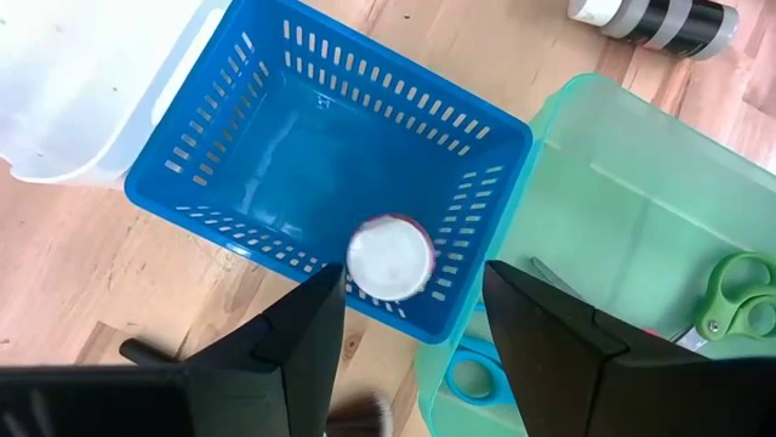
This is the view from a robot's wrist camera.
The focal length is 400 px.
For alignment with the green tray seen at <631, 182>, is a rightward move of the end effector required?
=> yep
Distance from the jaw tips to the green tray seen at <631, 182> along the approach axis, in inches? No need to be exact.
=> 6 in
